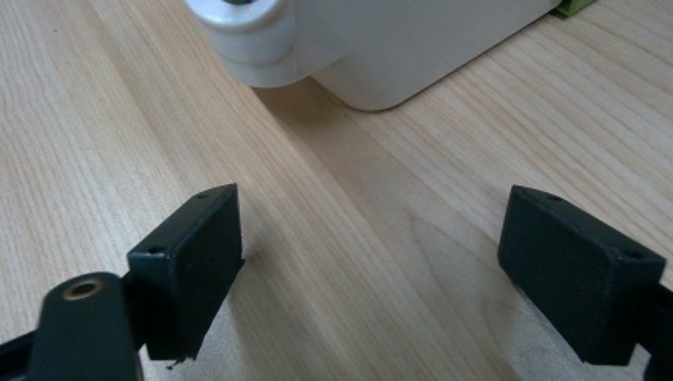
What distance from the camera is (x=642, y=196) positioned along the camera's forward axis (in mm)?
110

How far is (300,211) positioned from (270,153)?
2.6 cm

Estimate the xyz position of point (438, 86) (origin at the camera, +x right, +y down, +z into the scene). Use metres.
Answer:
(0.040, -0.040, 0.134)

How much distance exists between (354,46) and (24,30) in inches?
6.58

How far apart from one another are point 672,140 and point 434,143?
8.2 cm

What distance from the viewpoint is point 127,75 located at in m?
0.14

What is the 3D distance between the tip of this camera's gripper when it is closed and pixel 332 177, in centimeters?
1.5

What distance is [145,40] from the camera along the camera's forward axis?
0.15m

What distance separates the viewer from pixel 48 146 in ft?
0.41

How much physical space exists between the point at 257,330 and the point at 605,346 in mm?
78

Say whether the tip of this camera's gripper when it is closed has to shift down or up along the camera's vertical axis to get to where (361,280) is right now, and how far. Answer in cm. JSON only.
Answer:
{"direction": "down", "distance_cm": 1.9}

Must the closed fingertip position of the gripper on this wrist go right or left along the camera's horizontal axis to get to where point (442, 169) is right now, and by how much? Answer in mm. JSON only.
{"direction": "right", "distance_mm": 27}

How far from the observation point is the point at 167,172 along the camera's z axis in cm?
11.9

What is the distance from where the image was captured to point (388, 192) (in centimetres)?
11.3

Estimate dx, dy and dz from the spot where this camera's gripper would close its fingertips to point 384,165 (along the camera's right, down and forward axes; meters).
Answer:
(0.008, -0.015, 0.005)

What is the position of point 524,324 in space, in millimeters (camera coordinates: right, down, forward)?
(51, 36, 93)

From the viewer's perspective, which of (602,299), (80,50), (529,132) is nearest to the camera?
(602,299)

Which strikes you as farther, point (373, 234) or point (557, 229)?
point (373, 234)

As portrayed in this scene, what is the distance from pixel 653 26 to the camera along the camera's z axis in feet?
0.48

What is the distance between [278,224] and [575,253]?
77 millimetres

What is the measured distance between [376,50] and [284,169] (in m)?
0.05

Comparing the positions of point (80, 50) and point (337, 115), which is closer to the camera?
point (337, 115)

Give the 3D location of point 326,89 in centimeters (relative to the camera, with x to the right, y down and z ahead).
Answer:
(-0.4, -3.9, 13.5)

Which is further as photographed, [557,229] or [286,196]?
[286,196]

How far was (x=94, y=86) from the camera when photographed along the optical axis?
14.0 cm

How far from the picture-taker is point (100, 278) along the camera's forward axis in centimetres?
6.1

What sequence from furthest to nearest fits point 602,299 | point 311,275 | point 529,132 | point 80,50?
point 80,50 > point 529,132 > point 311,275 > point 602,299
